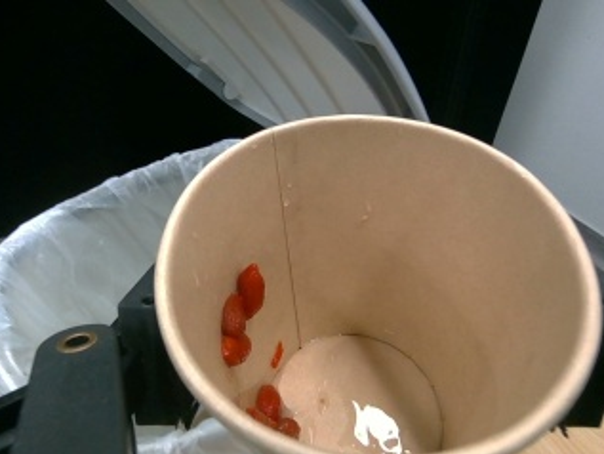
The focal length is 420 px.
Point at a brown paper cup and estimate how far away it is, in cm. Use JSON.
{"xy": [412, 243], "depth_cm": 12.1}
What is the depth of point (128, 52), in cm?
103.8
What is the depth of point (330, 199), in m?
0.118
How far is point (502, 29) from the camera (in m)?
1.201
